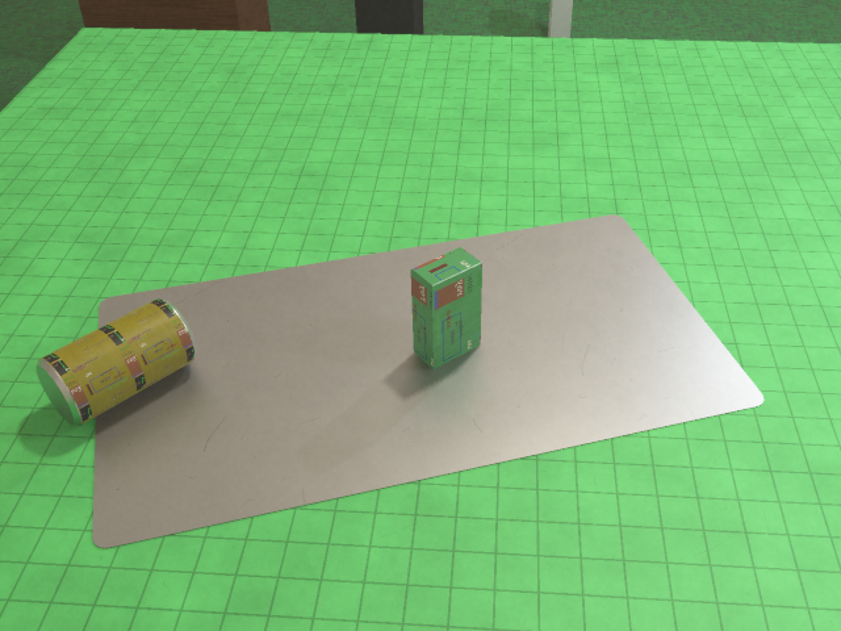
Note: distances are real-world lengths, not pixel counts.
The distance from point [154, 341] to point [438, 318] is 25cm.
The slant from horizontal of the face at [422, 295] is 90°.
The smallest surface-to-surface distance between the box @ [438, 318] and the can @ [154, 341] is 20cm.
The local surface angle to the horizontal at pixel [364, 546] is 0°.
